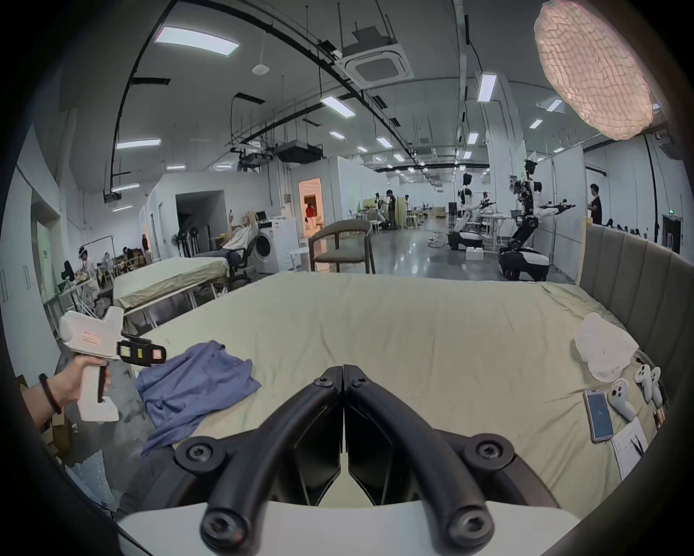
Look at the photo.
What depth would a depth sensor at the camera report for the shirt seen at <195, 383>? 38.6cm
